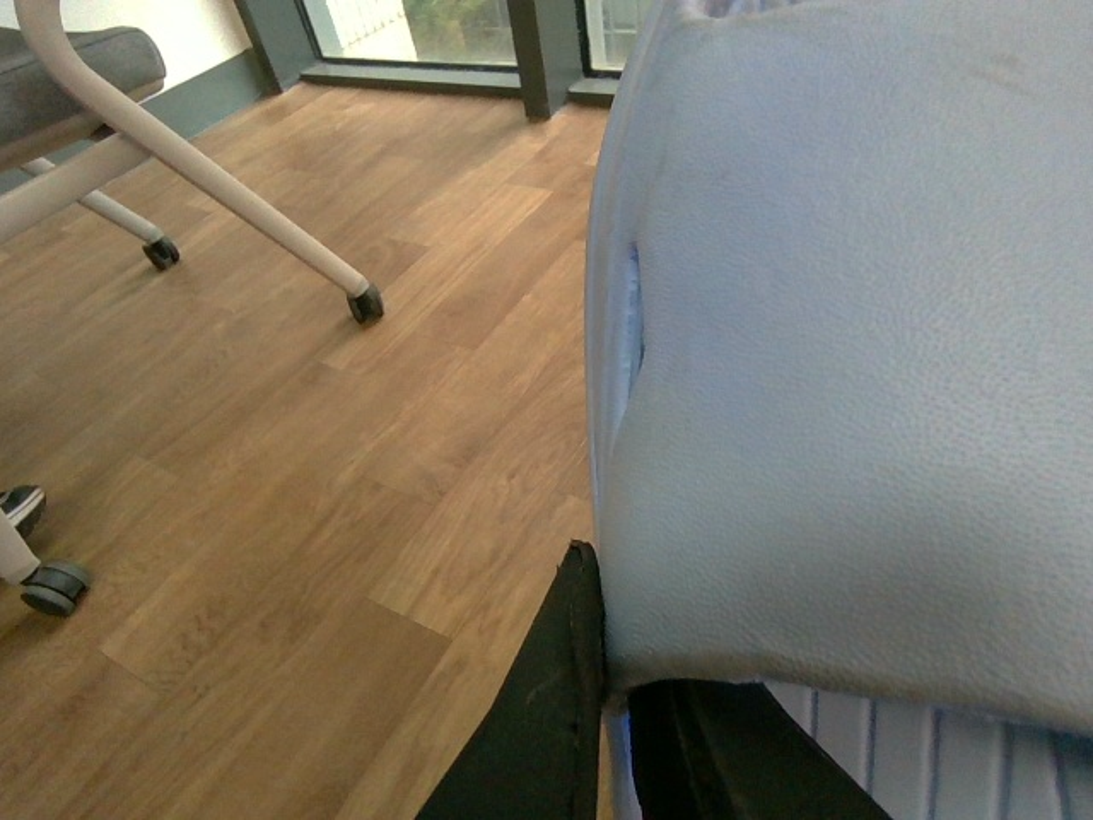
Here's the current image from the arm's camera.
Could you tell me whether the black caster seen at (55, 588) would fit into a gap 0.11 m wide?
Yes.
